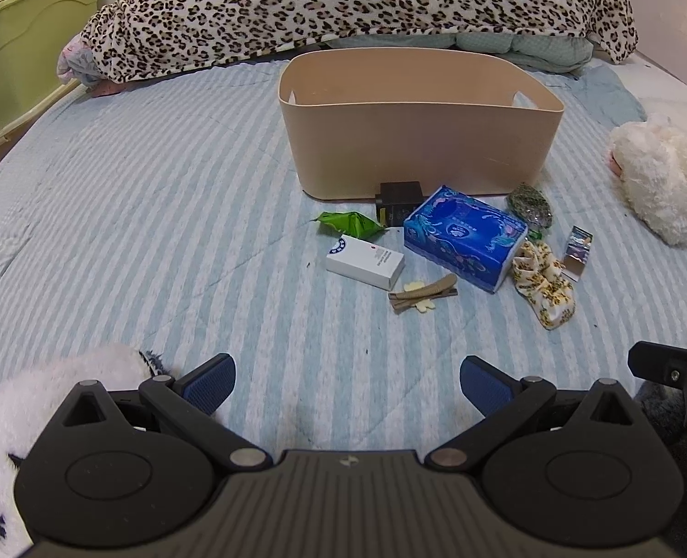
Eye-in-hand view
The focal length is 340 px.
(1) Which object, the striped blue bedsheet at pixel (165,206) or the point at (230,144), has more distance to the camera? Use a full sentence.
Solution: For the striped blue bedsheet at pixel (165,206) versus the point at (230,144), the deeper object is the point at (230,144).
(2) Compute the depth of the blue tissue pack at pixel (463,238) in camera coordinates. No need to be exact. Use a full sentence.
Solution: The depth of the blue tissue pack at pixel (463,238) is 10 inches.
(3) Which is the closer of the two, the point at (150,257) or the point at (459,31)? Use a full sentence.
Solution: Of the point at (150,257) and the point at (459,31), the lower depth value goes to the point at (150,257).
